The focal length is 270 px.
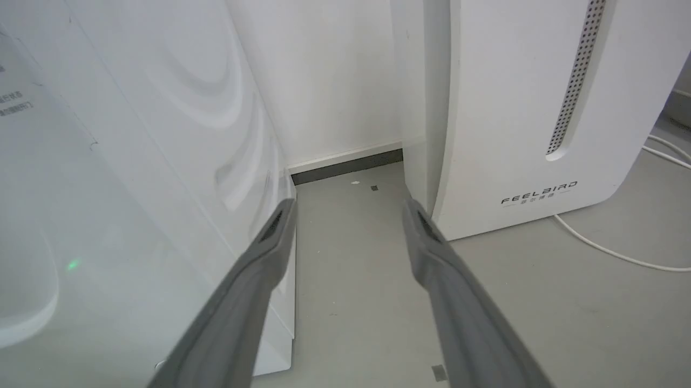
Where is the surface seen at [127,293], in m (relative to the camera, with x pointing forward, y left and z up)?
(0.241, 0.203, -0.096)

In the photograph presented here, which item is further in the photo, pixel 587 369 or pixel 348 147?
pixel 348 147

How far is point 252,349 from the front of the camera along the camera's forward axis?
0.215ft

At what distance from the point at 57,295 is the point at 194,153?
180 mm

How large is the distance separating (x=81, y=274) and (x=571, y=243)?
713 millimetres

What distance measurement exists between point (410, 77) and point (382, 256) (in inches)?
13.79

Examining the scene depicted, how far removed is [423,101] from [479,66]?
9.4 cm

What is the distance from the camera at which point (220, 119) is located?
0.358 m

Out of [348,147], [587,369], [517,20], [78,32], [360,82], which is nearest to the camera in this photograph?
[78,32]

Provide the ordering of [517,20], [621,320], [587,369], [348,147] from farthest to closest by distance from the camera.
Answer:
[348,147], [621,320], [587,369], [517,20]

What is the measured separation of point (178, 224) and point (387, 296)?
1.272ft

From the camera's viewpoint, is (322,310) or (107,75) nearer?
(107,75)

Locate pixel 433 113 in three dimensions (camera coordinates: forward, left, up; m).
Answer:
(0.397, -0.134, 0.117)

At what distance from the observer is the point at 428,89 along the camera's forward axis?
14.78 inches

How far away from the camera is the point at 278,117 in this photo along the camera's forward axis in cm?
69.5

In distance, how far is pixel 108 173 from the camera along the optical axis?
0.552 ft

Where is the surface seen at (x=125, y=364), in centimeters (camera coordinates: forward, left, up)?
(33.0, 28.6, -22.6)

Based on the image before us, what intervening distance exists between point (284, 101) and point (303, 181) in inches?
9.88

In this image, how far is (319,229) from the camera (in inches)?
25.80

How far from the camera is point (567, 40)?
30.3 cm

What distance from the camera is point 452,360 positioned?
0.066 metres

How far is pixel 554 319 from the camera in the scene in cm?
40.3

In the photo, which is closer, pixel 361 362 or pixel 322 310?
pixel 361 362
